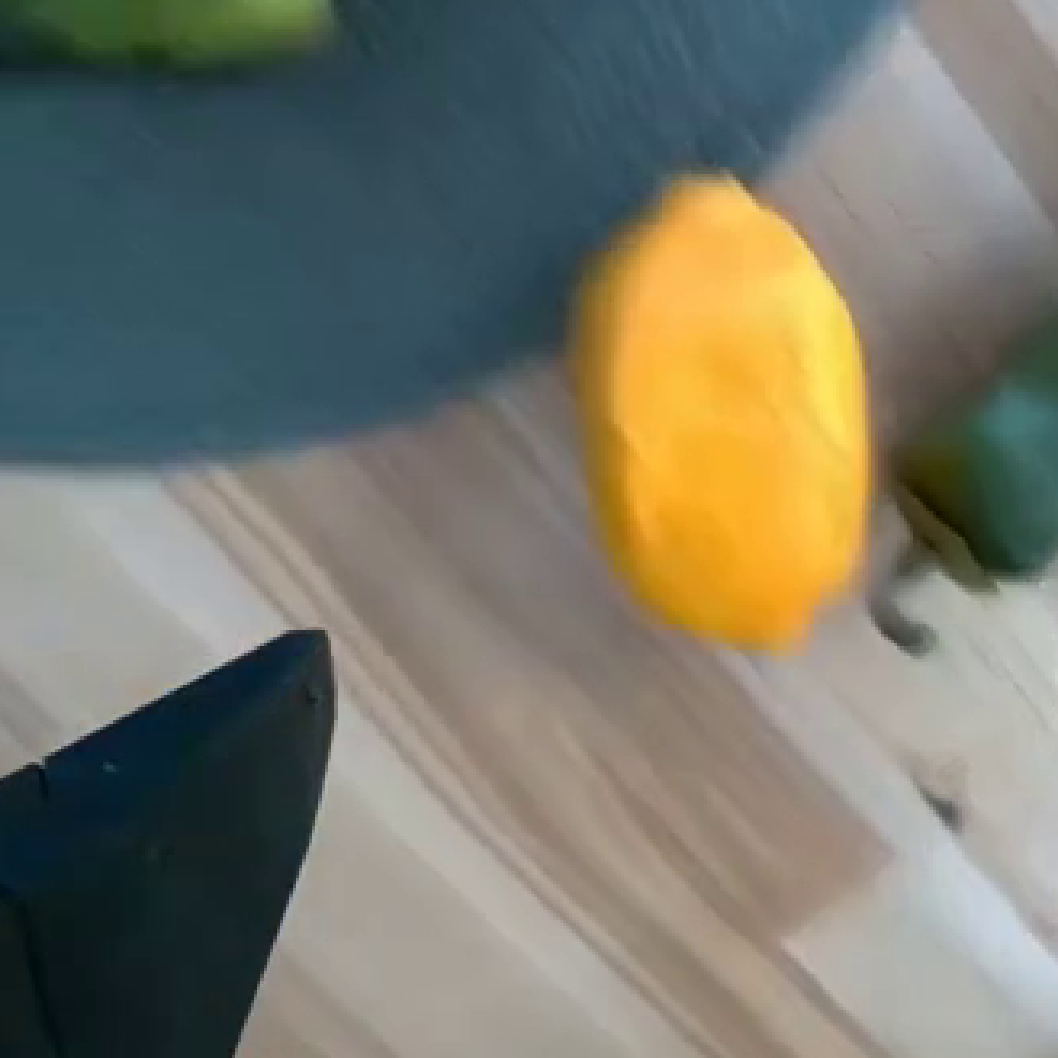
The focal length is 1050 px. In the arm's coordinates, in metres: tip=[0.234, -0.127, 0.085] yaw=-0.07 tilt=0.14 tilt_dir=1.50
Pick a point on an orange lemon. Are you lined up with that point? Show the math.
Orange lemon: at (721, 410)
Where the gripper would land: (677, 541)
Error right in the picture: about 0.006 m
Error up in the picture: about 0.020 m
Picture right, in the arm's axes = (cos(yaw), sin(yaw)) = (cos(-0.07), sin(-0.07)) = (0.998, -0.070)
Picture up, in the arm's axes = (-sin(yaw), cos(yaw)) = (0.070, 0.998)
Move = error right * picture right + error up * picture up = 0.006 * (0.998, -0.070) + 0.020 * (0.070, 0.998) = (0.007, 0.020) m
New position = tip + move = (0.234, -0.127) + (0.007, 0.020) = (0.241, -0.107) m
Length of the move = sqrt(0.007^2 + 0.020^2) = 0.021 m
Lined up (within 0.02 m)? 0.021 >= 0.02, so no
